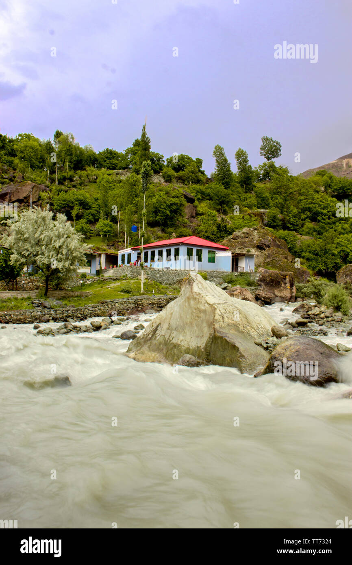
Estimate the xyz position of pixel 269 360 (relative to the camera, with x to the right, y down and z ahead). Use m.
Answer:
(2.31, 1.93, 7.44)

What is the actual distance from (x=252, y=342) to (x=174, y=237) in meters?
60.8

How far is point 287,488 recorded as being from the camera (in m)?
3.01

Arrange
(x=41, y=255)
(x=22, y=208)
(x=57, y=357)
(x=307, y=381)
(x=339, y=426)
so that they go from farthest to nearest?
(x=22, y=208)
(x=41, y=255)
(x=57, y=357)
(x=307, y=381)
(x=339, y=426)

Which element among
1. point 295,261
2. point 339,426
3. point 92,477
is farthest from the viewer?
point 295,261

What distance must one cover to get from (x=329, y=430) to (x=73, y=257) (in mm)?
28250

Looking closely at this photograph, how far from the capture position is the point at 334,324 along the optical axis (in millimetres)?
18719

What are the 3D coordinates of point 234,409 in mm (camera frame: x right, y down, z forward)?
(1102, 2384, 5656)

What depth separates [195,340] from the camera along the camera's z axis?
30.7 ft

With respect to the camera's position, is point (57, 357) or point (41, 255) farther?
point (41, 255)

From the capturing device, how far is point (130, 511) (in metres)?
2.63

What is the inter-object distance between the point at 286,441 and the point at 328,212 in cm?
8680

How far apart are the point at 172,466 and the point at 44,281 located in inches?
1295

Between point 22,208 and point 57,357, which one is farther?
point 22,208

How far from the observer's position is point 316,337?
48.7 ft

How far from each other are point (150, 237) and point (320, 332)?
175ft

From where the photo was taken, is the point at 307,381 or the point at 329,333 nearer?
the point at 307,381

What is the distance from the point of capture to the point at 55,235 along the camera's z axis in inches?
1153

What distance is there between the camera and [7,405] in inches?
212

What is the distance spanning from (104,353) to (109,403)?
474 cm

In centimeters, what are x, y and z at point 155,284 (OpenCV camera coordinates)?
(-264, 28, 3800)

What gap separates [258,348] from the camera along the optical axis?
8906 millimetres

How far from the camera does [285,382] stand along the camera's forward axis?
6742 millimetres
